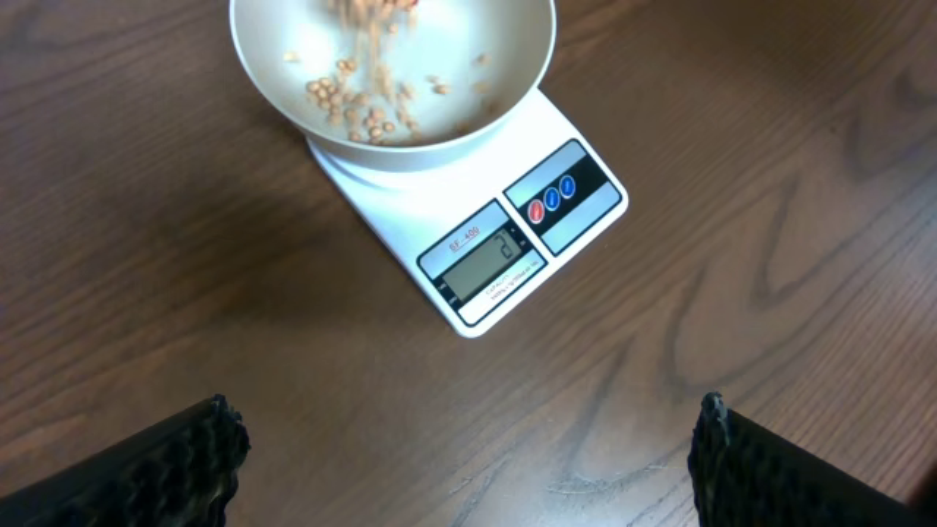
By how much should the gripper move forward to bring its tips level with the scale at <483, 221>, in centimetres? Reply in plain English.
Along the tool axis, the scale at <483, 221> sits beyond the tool tip by 21.7 centimetres.
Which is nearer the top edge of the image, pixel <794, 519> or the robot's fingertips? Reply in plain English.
The robot's fingertips are nearer the top of the image than pixel <794, 519>.
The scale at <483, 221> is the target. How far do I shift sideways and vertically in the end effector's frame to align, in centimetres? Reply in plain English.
Aligning the claw with the scale at <483, 221> in the tool frame takes 0.8 centimetres right and 3.8 centimetres down.
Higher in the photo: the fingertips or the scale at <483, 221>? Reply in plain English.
The scale at <483, 221> is higher in the photo.
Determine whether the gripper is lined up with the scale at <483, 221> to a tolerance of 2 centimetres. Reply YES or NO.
NO
